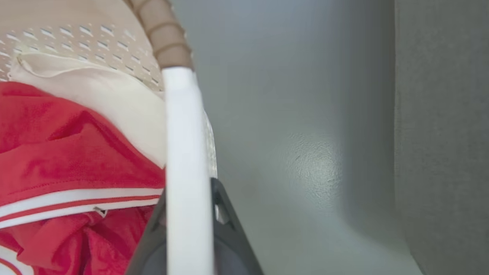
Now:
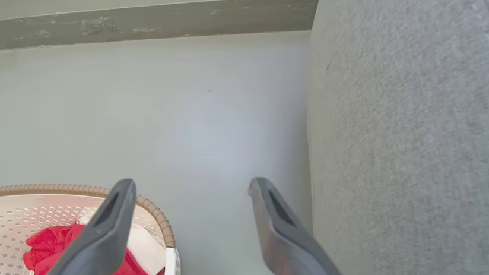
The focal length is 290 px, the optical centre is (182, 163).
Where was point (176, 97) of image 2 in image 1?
out of view
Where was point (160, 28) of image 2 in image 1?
out of view
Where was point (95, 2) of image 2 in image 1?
out of view
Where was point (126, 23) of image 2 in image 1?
out of view
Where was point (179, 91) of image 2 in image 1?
out of view
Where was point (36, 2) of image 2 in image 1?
out of view
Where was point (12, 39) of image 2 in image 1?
out of view
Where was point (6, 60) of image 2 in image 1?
out of view
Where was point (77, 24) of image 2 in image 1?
out of view
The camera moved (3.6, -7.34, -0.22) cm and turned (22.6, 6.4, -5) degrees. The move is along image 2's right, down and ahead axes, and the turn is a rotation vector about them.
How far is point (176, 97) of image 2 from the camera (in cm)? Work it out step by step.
Match in image 1: out of view, so can't triangulate
Estimated depth ≈ 51.1 cm
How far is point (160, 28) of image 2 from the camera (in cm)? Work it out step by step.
Match in image 1: out of view, so can't triangulate
Estimated depth ≈ 55.8 cm
